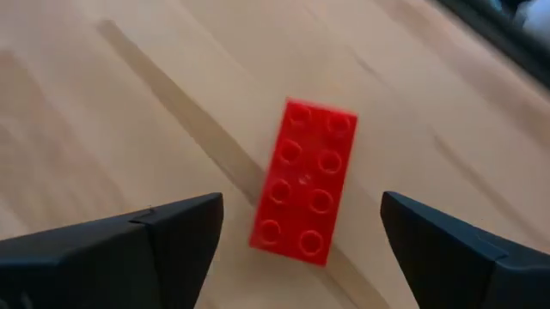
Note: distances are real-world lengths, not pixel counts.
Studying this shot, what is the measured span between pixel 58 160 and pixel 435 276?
0.17 meters

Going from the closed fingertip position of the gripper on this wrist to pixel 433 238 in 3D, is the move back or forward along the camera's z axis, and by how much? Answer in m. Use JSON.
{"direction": "back", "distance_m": 0.034}

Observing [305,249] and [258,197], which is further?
[258,197]

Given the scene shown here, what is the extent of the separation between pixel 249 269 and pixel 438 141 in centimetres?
10.8

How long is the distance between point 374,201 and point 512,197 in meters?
0.06

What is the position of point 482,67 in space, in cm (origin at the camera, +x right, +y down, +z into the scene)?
(10.4, -4.6, 14.0)

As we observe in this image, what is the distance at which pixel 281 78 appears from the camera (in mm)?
145

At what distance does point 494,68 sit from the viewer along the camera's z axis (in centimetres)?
13.9

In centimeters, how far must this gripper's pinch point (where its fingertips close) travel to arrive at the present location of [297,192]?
0.6

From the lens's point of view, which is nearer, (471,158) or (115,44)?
(471,158)

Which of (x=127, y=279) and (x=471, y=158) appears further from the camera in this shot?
(x=471, y=158)

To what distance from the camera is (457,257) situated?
0.07 meters

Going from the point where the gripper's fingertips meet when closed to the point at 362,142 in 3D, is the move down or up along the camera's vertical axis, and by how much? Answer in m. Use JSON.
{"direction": "up", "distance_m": 0.026}

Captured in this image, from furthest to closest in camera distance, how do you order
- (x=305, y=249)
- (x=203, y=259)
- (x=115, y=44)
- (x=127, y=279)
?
(x=115, y=44), (x=305, y=249), (x=203, y=259), (x=127, y=279)

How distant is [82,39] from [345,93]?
15.1 cm

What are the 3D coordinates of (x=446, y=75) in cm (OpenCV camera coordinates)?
(8.6, -4.2, 14.0)

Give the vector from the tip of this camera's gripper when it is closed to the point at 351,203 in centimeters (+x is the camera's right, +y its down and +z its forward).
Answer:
(2.4, 0.3, 2.1)

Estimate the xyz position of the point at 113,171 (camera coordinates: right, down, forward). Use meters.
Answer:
(-0.084, 0.007, 0.140)

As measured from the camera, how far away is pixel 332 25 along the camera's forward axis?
0.15 meters

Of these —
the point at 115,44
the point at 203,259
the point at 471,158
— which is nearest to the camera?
the point at 203,259

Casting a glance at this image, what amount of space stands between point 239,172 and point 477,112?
12.1 cm

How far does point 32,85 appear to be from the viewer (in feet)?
0.50

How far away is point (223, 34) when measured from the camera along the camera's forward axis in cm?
15.3

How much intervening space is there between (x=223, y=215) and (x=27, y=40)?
6.41 inches

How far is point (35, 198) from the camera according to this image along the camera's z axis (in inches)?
5.50

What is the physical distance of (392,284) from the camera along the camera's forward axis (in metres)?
0.12

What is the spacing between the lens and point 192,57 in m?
0.15
